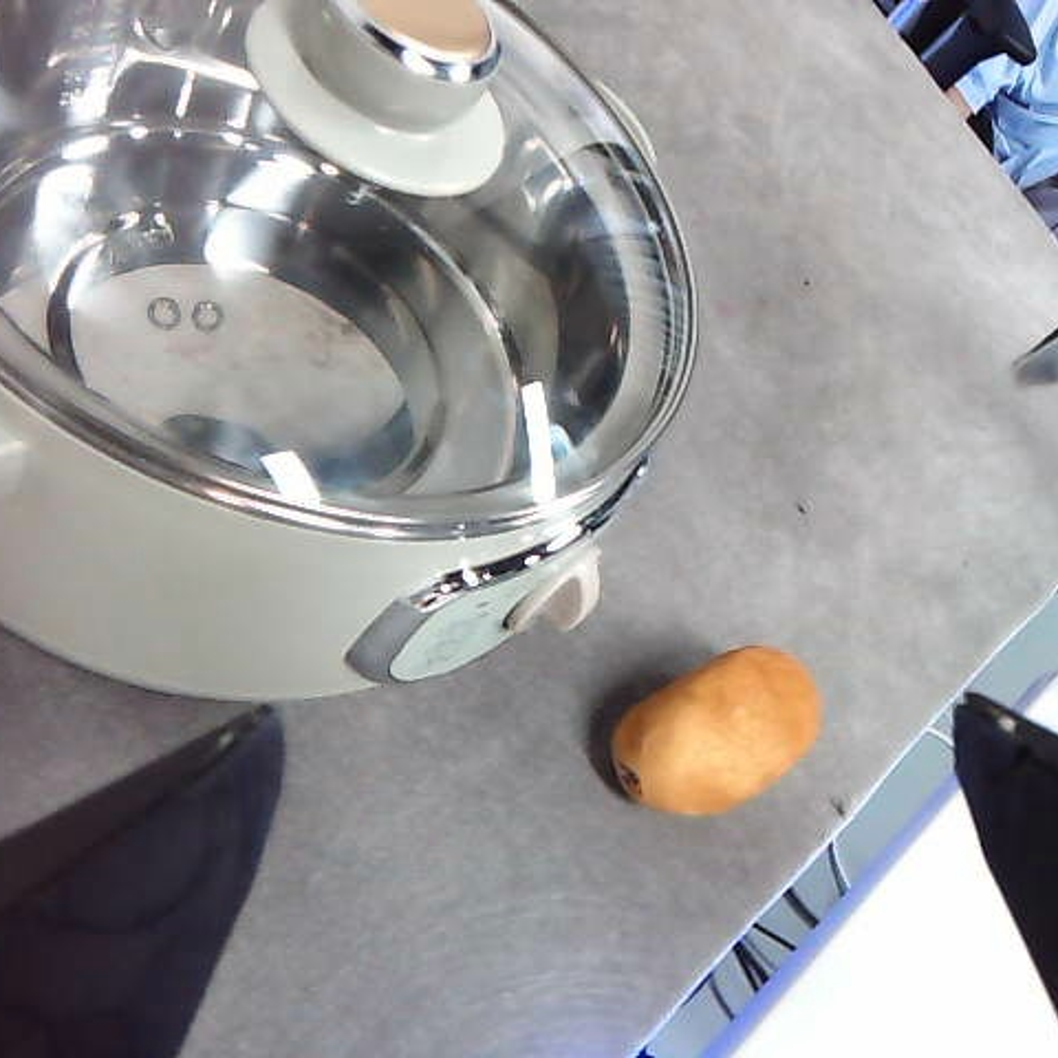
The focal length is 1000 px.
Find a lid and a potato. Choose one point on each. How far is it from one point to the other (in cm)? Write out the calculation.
Lid: at (336, 263), depth ≈ 40.3 cm
Potato: at (708, 739), depth ≈ 39.4 cm
Offset in the image plane ≈ 24.1 cm
Depth offset = 40.3 - 39.4 = 0.9 cm
Total distance = √(offset in the image plane² + depth offset²) = √(24.1² + 0.9²) = 24.1 cm
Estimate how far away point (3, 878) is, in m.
0.09
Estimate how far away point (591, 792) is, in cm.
40.0
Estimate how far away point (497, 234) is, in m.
0.41
